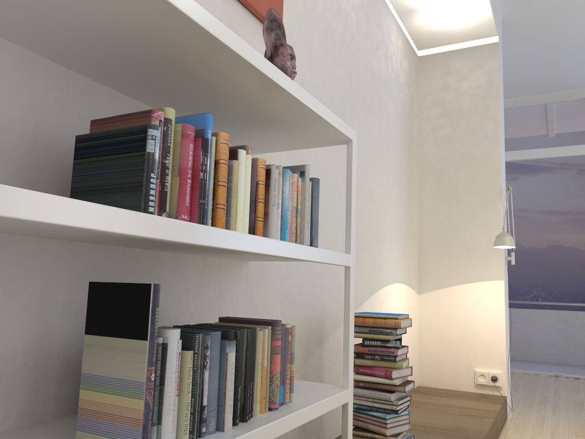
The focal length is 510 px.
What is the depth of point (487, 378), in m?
4.123
